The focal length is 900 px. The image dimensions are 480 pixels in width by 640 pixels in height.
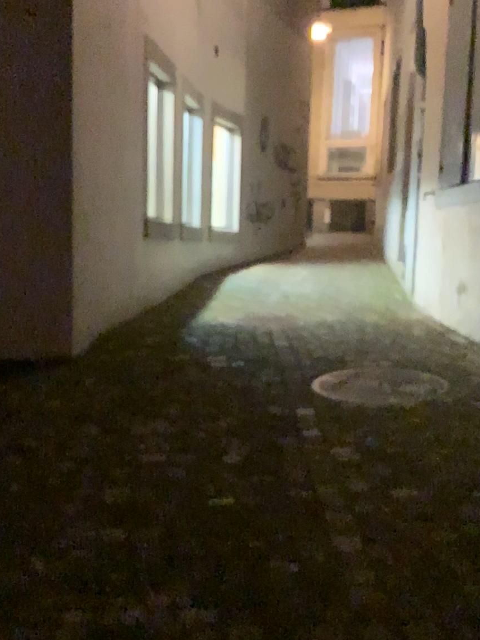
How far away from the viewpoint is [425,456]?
3.47 metres

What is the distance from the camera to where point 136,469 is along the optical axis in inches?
134

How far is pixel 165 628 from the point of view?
7.27ft

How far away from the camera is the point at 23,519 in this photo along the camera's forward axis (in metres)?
2.92

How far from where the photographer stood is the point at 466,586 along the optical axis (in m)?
2.42

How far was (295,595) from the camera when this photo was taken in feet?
7.86

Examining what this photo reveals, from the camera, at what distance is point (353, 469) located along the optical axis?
132 inches

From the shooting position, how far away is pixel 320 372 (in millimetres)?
4807

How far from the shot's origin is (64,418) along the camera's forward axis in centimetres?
406
